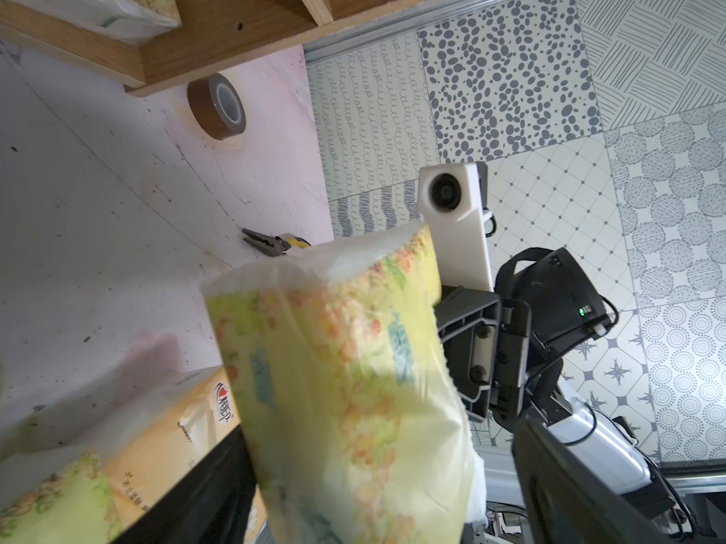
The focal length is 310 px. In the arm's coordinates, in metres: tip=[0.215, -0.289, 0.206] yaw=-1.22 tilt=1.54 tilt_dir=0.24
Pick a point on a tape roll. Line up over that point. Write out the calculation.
Tape roll: pixel (217, 105)
Spot straight below the gripper: (41, 500)
Error right in the image ≈ -0.101 m, after correcting for the viewing angle (in raw pixels, the point is right of the landing spot)
Error up in the image ≈ 0.291 m
Image right, in the arm's axes = (cos(yaw), sin(yaw)) = (cos(-1.22), sin(-1.22)) = (0.344, -0.939)
Image up, in the arm's axes = (-sin(yaw), cos(yaw)) = (0.939, 0.344)
Move = error right · image right + error up · image up = -0.101 · (0.344, -0.939) + 0.291 · (0.939, 0.344) = (0.239, 0.195) m
New position = tip + move = (0.215, -0.289) + (0.239, 0.195) = (0.454, -0.094) m
Distance to move = √(0.239² + 0.195²) = 0.308 m
Lined up already (within 0.02 m)? 0.308 ≥ 0.02, so no
